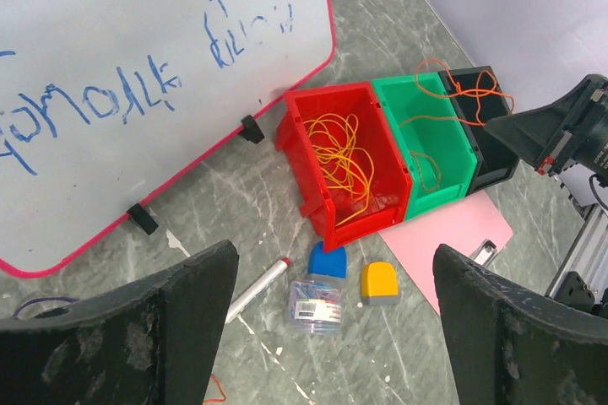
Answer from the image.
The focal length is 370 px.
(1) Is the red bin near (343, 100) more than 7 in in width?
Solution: no
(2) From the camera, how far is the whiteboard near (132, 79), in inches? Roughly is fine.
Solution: That's 12 in.
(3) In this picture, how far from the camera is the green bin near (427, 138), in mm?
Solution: Depth: 557 mm.
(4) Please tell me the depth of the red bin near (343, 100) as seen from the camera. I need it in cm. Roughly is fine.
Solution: 46 cm, roughly.
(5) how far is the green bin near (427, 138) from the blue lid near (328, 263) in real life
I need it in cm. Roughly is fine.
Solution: My estimate is 26 cm.
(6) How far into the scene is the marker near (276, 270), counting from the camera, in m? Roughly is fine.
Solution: I'd estimate 0.41 m.
